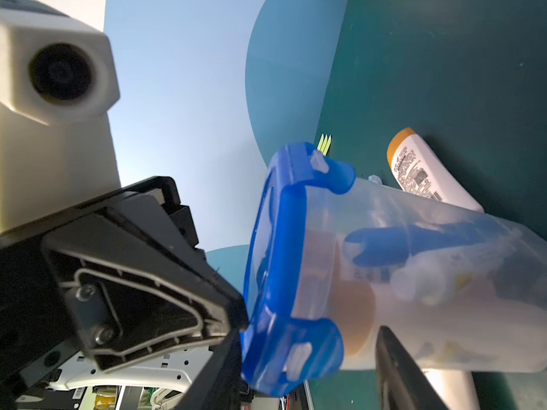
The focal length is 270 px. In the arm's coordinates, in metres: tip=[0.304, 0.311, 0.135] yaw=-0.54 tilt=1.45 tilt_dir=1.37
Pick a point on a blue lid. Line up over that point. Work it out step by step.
Blue lid: pixel (276, 335)
Where the gripper would land: (358, 354)
Offset right in the picture ~ 0.011 m (as if seen from straight overhead; perspective puts the point's pixel left of the landing spot)
Offset up in the picture ~ -0.001 m
Picture right, in the arm's axes = (cos(yaw), sin(yaw)) = (cos(-0.54), sin(-0.54)) = (0.858, -0.514)
Picture up, in the arm's axes = (-sin(yaw), cos(yaw)) = (0.514, 0.858)
Move = offset right * picture right + offset up * picture up = 0.011 * (0.858, -0.514) + (-0.001) * (0.514, 0.858) = (0.009, -0.007) m
Goal = tip + move = (0.304, 0.311) + (0.009, -0.007) = (0.313, 0.304) m
Length of the move = sqrt(0.009**2 + (-0.007)**2) = 0.011 m
Already lined up (within 0.02 m)? 0.011 < 0.02, so yes
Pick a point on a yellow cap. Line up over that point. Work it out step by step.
Yellow cap: pixel (392, 149)
Where the gripper would land: (358, 354)
Offset right in the picture ~ -0.029 m (as if seen from straight overhead; perspective puts the point's pixel right of the landing spot)
Offset up in the picture ~ 0.183 m
Picture right, in the arm's axes = (cos(yaw), sin(yaw)) = (cos(-0.54), sin(-0.54)) = (0.858, -0.514)
Picture up, in the arm's axes = (-sin(yaw), cos(yaw)) = (0.514, 0.858)
Move = offset right * picture right + offset up * picture up = -0.029 * (0.858, -0.514) + 0.183 * (0.514, 0.858) = (0.069, 0.172) m
Goal = tip + move = (0.304, 0.311) + (0.069, 0.172) = (0.373, 0.483) m
Length of the move = sqrt(0.069**2 + 0.172**2) = 0.185 m
Already lined up (within 0.02 m)? 0.185 >= 0.02, so no
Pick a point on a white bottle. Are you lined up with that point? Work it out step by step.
White bottle: pixel (421, 174)
Where the gripper would land: (358, 354)
Offset right in the picture ~ -0.008 m (as if seen from straight overhead; perspective puts the point's pixel right of the landing spot)
Offset up in the picture ~ 0.128 m
Picture right, in the arm's axes = (cos(yaw), sin(yaw)) = (cos(-0.54), sin(-0.54)) = (0.858, -0.514)
Picture up, in the arm's axes = (-sin(yaw), cos(yaw)) = (0.514, 0.858)
Move = offset right * picture right + offset up * picture up = -0.008 * (0.858, -0.514) + 0.128 * (0.514, 0.858) = (0.059, 0.114) m
Goal = tip + move = (0.304, 0.311) + (0.059, 0.114) = (0.363, 0.425) m
Length of the move = sqrt(0.059**2 + 0.114**2) = 0.128 m
Lined up (within 0.02 m)? 0.128 >= 0.02, so no
